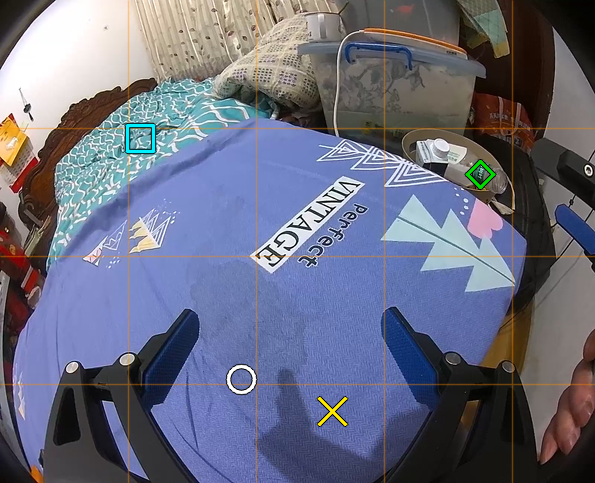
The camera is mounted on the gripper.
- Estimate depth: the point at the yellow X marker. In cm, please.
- Around 13.9 cm
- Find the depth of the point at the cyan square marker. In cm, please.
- Around 87.4 cm
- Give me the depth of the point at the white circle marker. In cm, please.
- Around 16.6 cm
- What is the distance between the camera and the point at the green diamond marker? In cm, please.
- Around 24.9 cm
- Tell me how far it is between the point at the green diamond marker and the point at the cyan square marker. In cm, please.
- Around 131.1 cm
